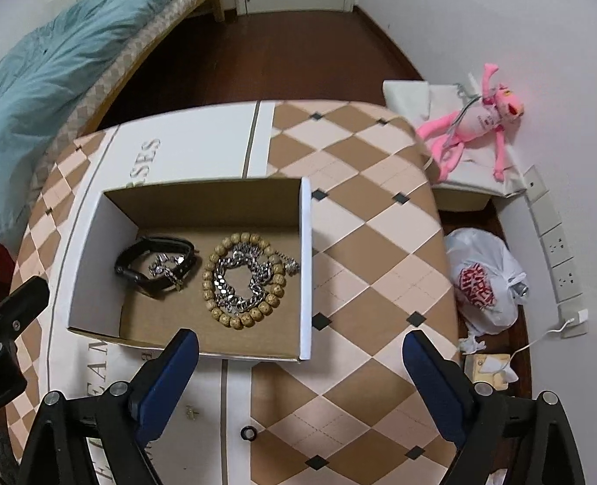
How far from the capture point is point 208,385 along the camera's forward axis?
0.611 feet

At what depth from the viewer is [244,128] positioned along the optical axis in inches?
11.83

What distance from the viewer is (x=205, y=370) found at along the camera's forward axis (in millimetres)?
191

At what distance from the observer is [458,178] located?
57.6 centimetres

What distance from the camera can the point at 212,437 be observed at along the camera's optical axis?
0.548 ft

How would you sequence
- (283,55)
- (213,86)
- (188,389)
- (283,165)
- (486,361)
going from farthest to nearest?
(283,55), (213,86), (486,361), (283,165), (188,389)

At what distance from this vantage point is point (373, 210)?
251 mm

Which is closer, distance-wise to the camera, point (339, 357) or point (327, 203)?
point (339, 357)

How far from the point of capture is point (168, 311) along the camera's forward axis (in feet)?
0.689

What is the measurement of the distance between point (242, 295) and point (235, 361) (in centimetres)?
5.5

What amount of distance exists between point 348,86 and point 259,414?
124.3cm

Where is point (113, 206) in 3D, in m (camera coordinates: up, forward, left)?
(0.035, 0.197, 0.165)

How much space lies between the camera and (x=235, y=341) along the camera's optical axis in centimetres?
20.0

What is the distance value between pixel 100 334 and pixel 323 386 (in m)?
0.193

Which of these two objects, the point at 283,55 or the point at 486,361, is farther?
the point at 283,55

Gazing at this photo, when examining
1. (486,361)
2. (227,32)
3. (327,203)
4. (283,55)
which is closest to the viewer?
(327,203)

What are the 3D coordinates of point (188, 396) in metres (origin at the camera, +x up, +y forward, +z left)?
(-0.125, 0.181, 0.091)

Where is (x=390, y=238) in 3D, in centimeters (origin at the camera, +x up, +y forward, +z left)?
(0.5, 23.8, -8.5)

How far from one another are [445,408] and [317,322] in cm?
14.8

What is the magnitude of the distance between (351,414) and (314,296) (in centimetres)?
10.2

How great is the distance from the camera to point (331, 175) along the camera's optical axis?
10.56 inches

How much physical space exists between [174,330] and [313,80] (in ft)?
3.931

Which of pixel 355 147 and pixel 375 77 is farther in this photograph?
pixel 375 77
